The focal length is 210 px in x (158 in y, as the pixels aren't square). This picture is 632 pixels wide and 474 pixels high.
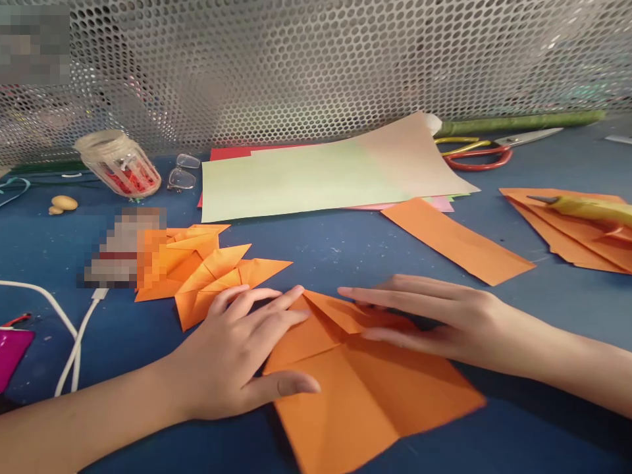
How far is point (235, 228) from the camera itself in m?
0.28

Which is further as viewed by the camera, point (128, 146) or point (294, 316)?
point (128, 146)

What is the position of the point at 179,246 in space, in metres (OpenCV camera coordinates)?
(-0.163, 0.017, 0.221)

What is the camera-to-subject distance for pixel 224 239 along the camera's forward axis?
0.856 ft

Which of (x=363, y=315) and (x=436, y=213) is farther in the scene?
(x=436, y=213)

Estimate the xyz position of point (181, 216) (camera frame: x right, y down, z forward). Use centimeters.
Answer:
(-19.8, -4.2, 27.2)

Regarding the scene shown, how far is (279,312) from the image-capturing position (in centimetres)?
17.9

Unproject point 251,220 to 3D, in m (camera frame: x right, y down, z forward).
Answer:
(-0.090, -0.031, 0.291)

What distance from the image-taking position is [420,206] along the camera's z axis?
0.35m

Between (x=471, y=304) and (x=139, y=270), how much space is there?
30.3cm

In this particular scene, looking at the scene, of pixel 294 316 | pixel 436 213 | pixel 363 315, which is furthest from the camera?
pixel 436 213

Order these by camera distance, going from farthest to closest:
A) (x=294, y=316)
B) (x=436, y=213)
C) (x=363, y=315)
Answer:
(x=436, y=213), (x=363, y=315), (x=294, y=316)

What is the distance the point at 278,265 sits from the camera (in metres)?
0.24

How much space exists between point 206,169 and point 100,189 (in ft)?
0.69

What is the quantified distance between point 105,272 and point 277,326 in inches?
9.17

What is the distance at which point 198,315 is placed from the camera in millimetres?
184

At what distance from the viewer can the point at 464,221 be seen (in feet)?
1.13

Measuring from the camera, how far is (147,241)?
0.20m

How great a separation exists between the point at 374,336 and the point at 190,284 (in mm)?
175

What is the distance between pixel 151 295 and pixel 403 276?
0.835 feet

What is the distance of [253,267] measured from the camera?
0.22 meters

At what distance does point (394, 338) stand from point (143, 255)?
27.0 cm
